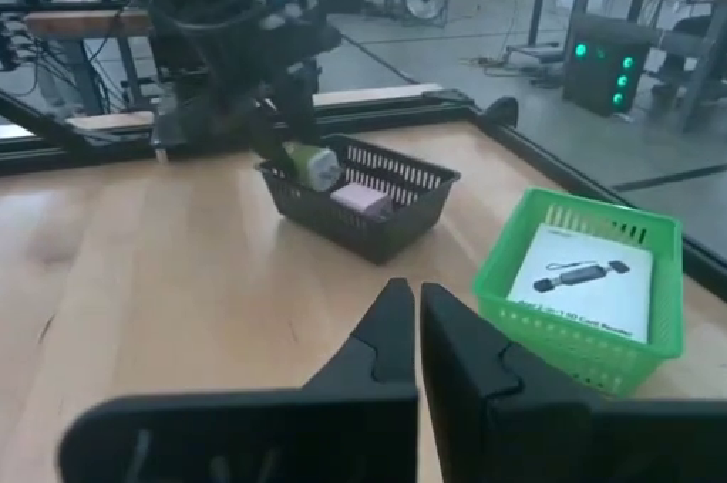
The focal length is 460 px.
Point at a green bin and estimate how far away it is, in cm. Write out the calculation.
Position in the image: (609, 361)
Opposite edges: (480, 270), (682, 315)
Size in pixels = √((682 - 480)² + (315 - 270)²) = 207 px
Real size ≈ 11.8 cm
Depth = focal length · real size / size in pixels = 460 · 11.8 / 207 = 26.2 cm
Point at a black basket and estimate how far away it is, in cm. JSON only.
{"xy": [413, 181], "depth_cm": 44.2}
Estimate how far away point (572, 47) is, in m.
3.599
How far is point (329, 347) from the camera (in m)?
0.314
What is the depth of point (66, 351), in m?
0.305
